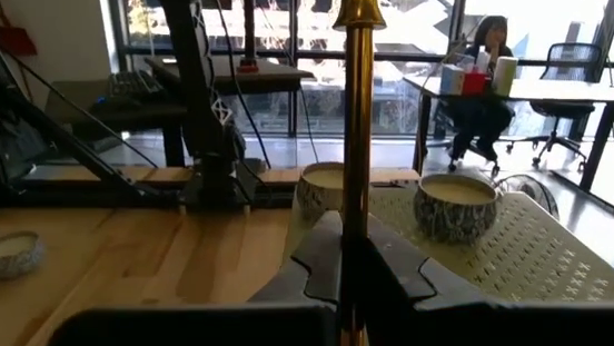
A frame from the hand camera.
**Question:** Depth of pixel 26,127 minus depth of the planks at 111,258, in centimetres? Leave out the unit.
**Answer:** 16.2

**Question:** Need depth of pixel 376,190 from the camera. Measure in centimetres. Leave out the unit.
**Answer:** 35.5

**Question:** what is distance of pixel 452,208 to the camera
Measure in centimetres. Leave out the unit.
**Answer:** 26.1

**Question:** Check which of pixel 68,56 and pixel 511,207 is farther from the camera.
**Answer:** pixel 68,56

